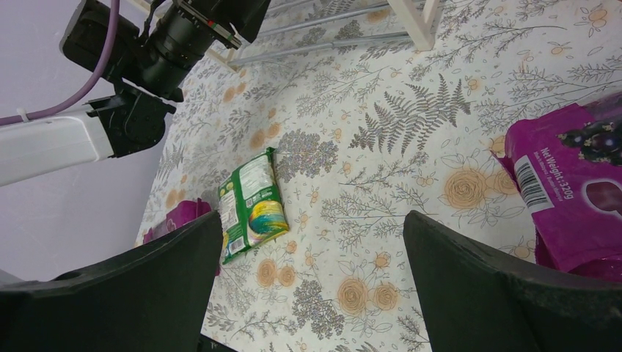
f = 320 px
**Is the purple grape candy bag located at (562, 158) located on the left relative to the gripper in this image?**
No

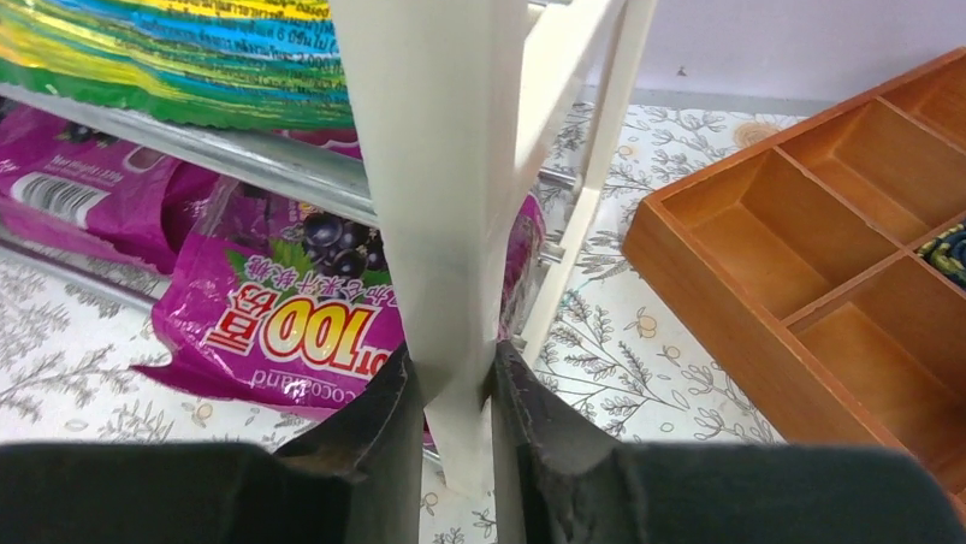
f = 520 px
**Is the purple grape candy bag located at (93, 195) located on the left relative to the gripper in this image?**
Yes

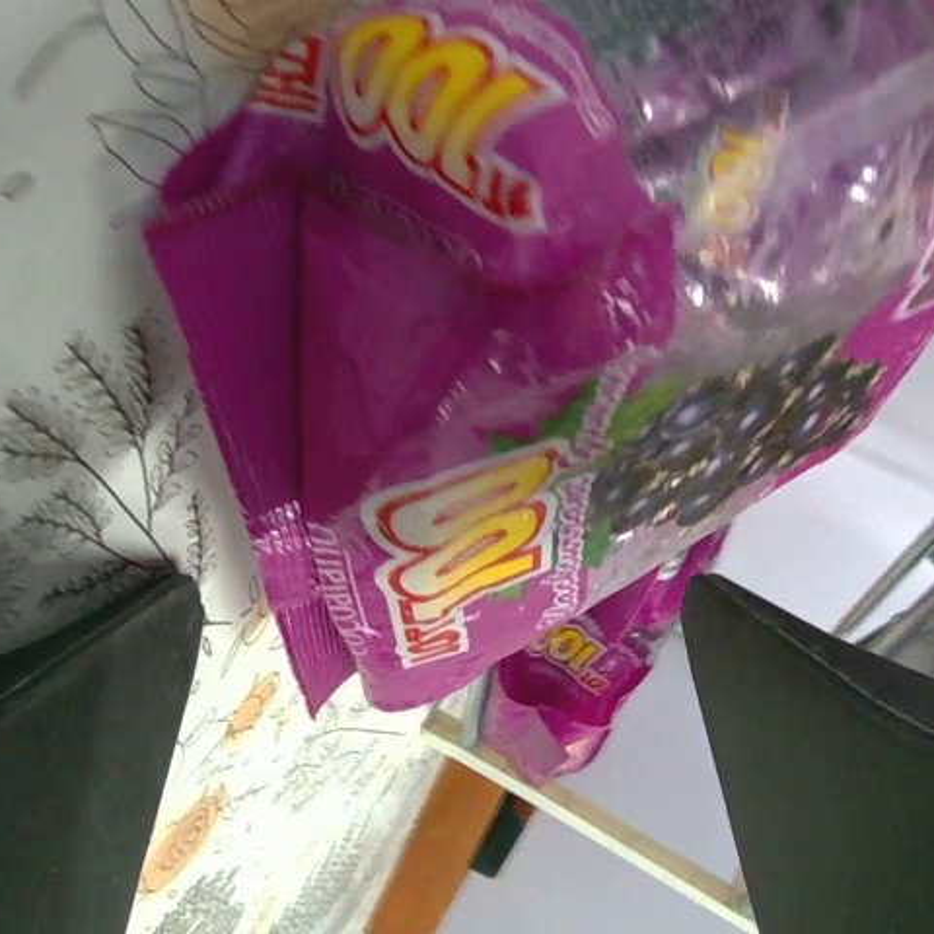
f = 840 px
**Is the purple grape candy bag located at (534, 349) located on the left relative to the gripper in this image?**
No

